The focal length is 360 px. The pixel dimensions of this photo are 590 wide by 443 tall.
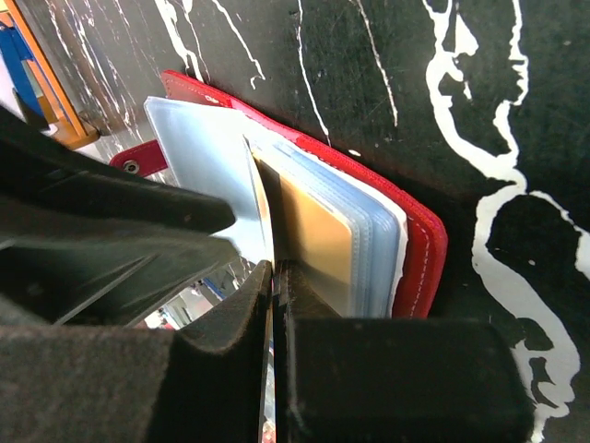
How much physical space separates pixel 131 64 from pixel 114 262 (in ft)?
0.489

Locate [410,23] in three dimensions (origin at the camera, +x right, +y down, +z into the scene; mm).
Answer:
(23, -40, 71)

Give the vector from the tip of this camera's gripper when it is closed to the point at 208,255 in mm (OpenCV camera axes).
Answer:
(-31, -3, 12)

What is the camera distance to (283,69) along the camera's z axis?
0.363 ft

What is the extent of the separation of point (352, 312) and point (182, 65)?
0.135 metres

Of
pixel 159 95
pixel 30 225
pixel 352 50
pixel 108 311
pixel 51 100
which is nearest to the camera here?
pixel 352 50

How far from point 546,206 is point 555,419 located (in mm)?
50

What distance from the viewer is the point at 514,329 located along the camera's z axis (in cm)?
8.9

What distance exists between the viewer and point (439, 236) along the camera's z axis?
0.282ft

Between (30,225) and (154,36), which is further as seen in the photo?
(154,36)

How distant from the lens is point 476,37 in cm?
6.3

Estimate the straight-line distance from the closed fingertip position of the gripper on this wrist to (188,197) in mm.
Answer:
56

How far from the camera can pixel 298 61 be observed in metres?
0.103

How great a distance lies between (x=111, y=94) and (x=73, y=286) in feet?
0.784

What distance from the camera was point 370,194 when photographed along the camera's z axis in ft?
0.324

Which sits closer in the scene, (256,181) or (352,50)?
(352,50)

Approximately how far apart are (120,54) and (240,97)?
0.154 meters

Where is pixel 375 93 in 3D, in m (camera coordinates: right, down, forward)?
(0.019, -0.032, 0.087)

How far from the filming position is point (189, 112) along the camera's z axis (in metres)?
0.159

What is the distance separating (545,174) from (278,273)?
89 mm

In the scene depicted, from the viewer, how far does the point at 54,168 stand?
0.489ft

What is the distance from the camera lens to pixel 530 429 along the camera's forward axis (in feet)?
0.098

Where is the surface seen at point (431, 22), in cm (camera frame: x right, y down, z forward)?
(2.6, -3.8, 6.8)

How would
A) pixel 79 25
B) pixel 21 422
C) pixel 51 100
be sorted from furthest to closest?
1. pixel 51 100
2. pixel 79 25
3. pixel 21 422

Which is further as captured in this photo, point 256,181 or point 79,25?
point 79,25

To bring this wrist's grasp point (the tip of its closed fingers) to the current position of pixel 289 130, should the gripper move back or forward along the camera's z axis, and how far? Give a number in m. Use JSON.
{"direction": "back", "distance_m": 0.029}

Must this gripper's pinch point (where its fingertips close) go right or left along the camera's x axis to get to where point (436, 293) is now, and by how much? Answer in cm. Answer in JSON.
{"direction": "right", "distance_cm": 5.0}
